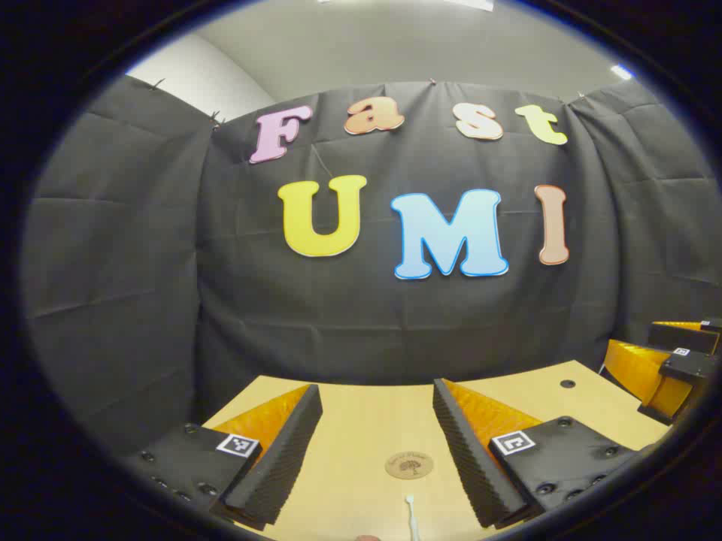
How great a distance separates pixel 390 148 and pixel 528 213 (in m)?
0.49

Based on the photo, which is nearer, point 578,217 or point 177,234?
point 578,217

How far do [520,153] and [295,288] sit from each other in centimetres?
89.3

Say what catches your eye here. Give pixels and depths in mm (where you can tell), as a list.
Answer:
- round brown coaster (409,465)
- white toothbrush (413,518)
- black cloth wall (377,315): 682 mm
- wooden desktop (362,421)

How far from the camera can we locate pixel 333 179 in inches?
27.38

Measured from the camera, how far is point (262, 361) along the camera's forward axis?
0.73 meters

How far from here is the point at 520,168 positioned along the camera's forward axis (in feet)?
1.92

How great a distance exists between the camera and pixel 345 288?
0.70m

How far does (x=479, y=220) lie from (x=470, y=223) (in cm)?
3.1

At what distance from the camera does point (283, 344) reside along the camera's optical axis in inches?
28.34

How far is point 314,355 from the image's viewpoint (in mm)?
706

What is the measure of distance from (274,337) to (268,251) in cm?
31.8

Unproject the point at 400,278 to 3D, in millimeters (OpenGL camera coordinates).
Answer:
(111, -25, -669)

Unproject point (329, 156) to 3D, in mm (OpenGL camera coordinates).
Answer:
(-106, 418, -696)

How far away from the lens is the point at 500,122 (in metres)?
0.59

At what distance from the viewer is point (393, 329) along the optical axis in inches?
26.53
